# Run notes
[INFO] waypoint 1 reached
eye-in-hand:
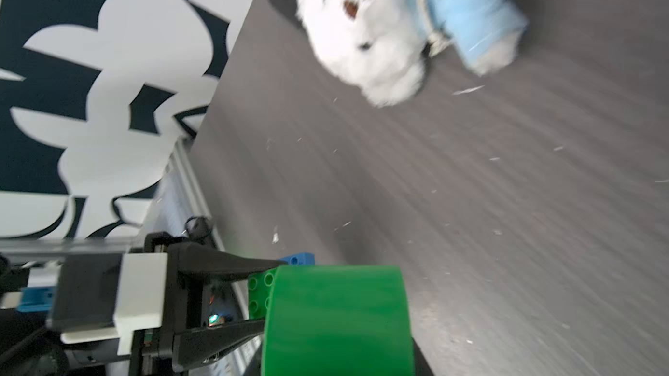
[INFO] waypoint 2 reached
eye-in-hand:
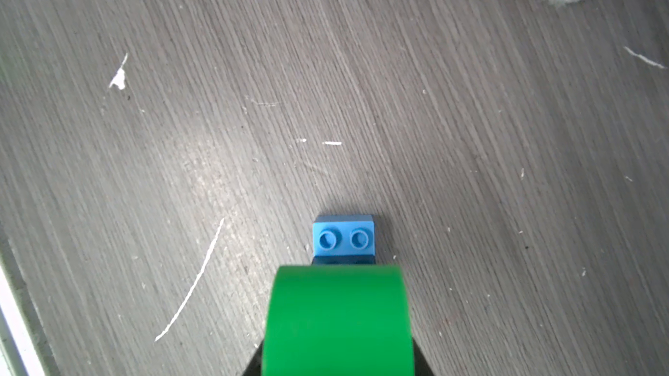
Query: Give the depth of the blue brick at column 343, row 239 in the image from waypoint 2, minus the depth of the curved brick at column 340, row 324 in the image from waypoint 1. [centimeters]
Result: 9.2 centimetres
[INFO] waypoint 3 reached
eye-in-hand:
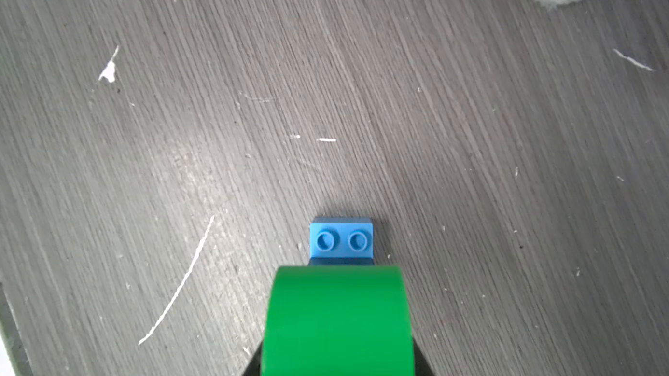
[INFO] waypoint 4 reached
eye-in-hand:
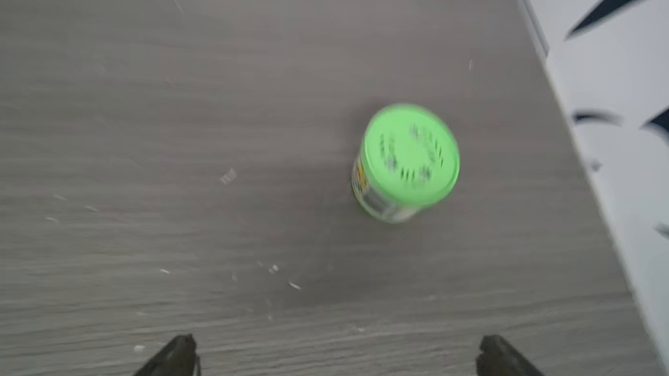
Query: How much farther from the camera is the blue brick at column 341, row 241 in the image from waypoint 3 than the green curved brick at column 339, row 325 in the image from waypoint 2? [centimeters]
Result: 8.7 centimetres
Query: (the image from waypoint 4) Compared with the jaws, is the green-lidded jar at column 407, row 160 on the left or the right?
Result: right
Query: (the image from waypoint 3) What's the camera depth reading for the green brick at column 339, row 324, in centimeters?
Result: 7.1 centimetres
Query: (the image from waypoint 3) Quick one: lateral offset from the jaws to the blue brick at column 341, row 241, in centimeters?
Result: left by 0.3 centimetres
